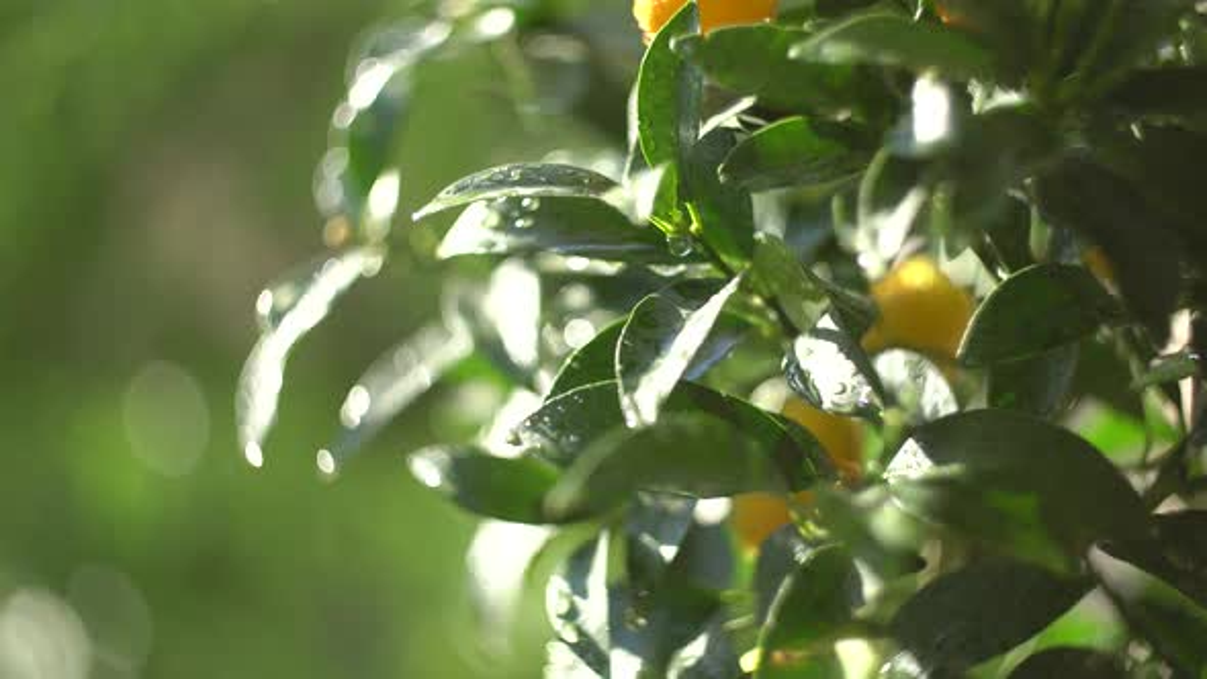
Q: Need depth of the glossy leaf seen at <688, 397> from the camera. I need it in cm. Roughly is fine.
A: About 50 cm
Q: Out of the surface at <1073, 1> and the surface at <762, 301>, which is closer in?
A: The surface at <1073, 1>
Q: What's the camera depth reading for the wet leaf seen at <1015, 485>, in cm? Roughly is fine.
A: About 44 cm
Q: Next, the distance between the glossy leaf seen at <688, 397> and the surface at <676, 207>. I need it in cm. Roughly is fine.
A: About 4 cm
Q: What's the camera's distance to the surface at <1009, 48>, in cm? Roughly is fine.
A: About 45 cm
